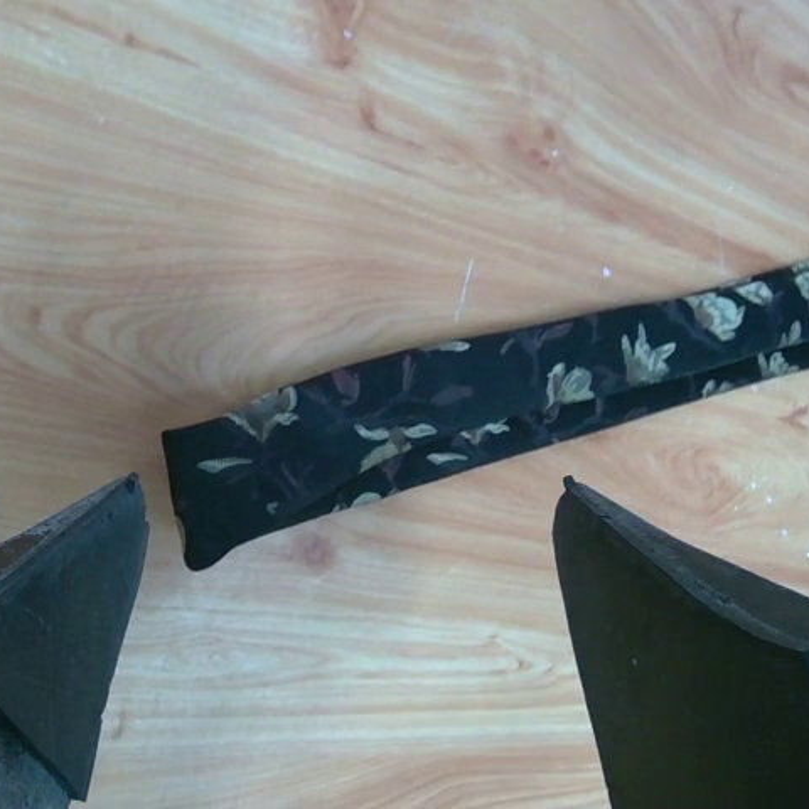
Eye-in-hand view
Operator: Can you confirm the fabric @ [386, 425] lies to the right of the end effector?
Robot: yep
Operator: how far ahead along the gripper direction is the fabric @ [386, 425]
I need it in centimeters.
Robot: approx. 6.1 cm
